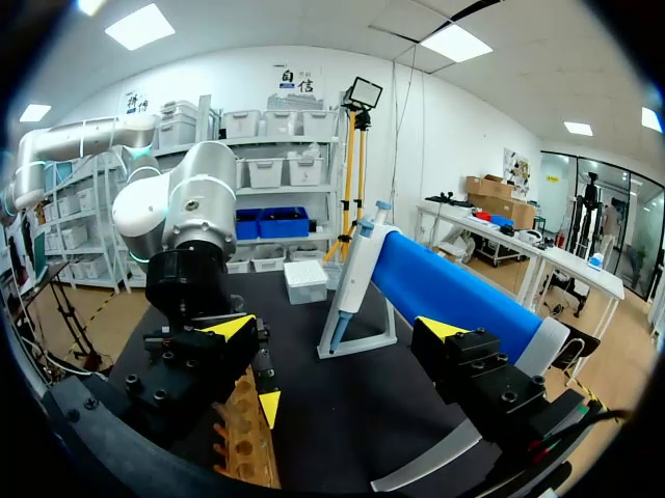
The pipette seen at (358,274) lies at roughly 0.9 feet from the camera.
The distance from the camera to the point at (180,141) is 4.5 feet.
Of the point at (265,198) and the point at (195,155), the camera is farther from the point at (265,198).
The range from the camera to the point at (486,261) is 8.8 feet.
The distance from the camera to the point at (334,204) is 7.6 feet.
